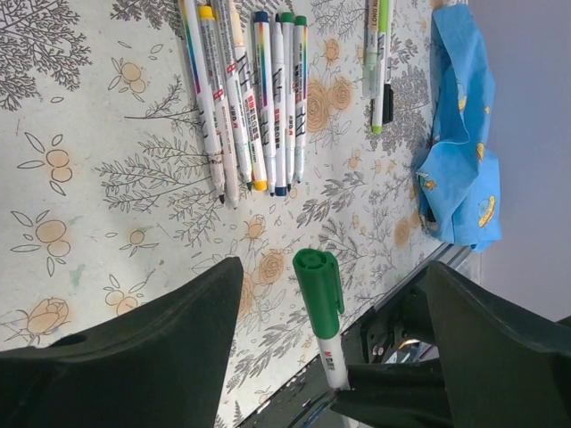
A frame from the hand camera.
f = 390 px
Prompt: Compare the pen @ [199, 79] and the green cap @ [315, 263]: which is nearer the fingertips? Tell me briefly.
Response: The closer one is the green cap.

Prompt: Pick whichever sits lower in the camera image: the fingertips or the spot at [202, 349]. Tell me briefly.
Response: The spot at [202, 349] is lower in the camera image.

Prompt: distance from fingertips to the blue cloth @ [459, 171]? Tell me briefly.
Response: The blue cloth @ [459, 171] is 39.5cm away.

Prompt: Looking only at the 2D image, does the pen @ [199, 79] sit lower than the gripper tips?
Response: No.

